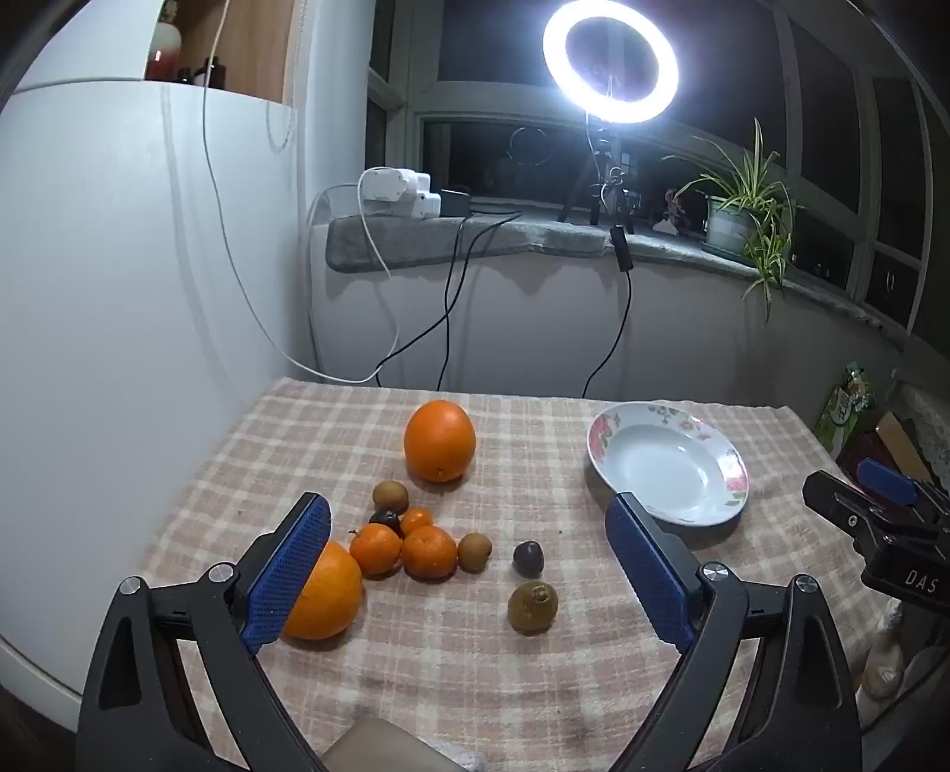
Pick the dark plum-like fruit at pixel 527,559 as your reference: is the potted plant to the left or to the right in the frame?
A: right B: left
A
Is the potted plant positioned on the right or on the left of the kiwi, as seen in the image?
A: right B: left
A
Imagine the robot picked up the kiwi and placed it at the potted plant. Would it have moved the object closer to the camera or farther from the camera?
A: closer B: farther
B
Does the potted plant appear to the left or to the right of the big orange at pixel 440,440 in the frame?
A: right B: left
A
